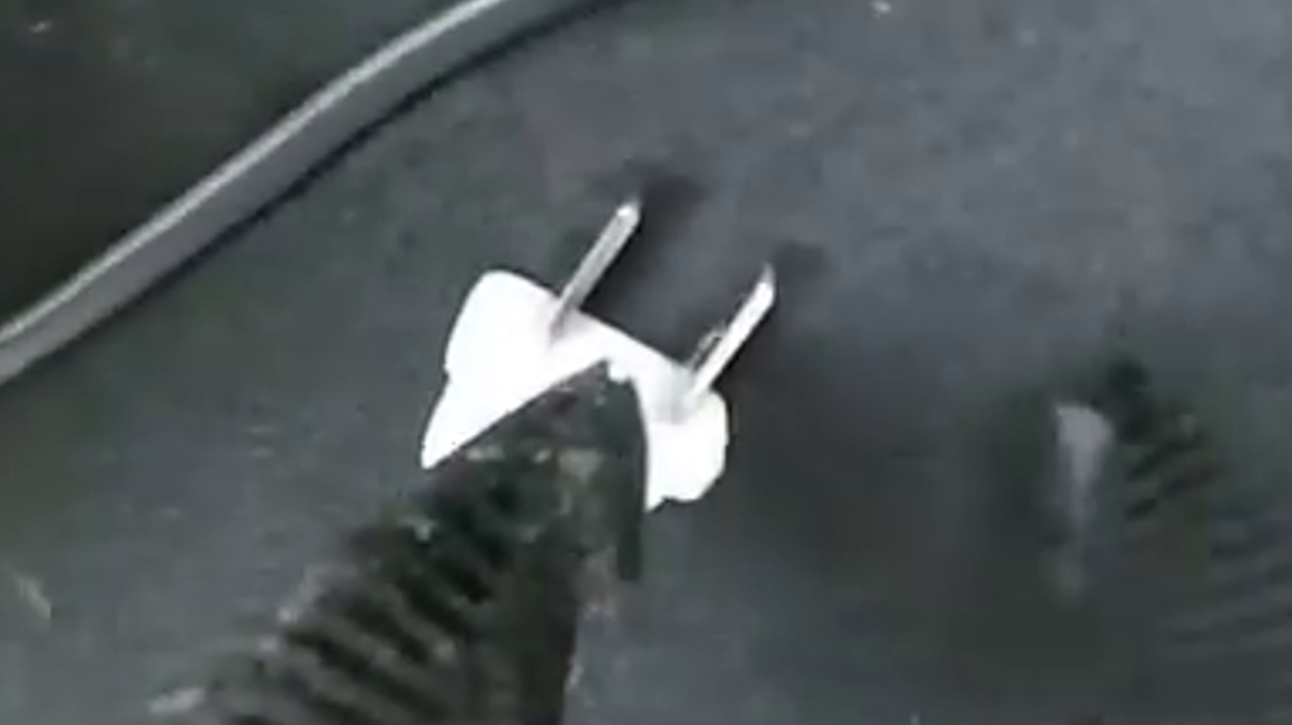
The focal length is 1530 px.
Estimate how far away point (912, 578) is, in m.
0.138
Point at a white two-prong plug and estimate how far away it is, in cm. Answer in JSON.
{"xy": [521, 338], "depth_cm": 12.9}
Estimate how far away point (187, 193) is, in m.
0.125
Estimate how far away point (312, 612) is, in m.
0.098
